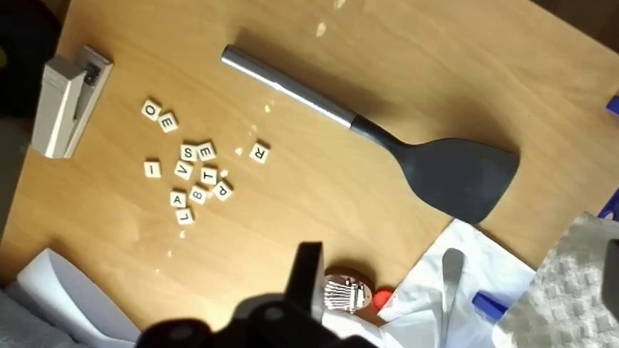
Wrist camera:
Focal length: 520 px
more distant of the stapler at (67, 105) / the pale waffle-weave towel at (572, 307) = stapler
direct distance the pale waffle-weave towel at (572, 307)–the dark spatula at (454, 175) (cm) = 20.9
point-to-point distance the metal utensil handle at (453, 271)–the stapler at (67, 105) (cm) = 47.5
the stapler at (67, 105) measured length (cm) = 13.7
